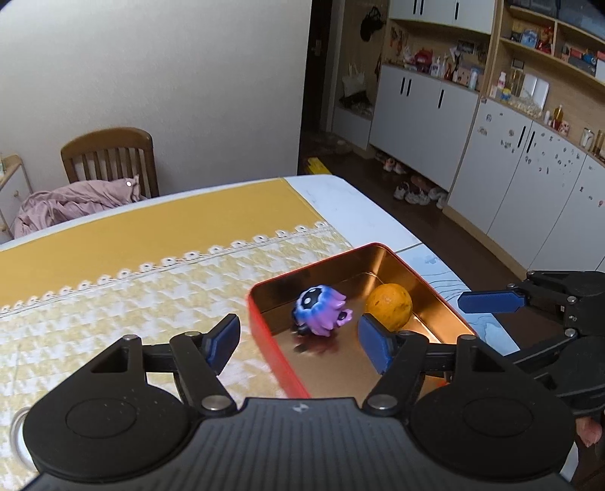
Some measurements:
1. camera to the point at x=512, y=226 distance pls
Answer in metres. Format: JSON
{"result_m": 1.462}
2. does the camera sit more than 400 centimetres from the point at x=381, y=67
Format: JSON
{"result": false}
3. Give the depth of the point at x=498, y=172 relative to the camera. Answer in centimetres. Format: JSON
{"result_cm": 145.4}
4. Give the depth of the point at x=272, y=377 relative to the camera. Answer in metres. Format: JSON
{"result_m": 0.265}
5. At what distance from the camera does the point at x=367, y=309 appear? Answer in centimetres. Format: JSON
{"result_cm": 29.3}
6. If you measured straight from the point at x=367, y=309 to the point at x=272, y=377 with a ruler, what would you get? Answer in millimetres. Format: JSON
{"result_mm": 122}
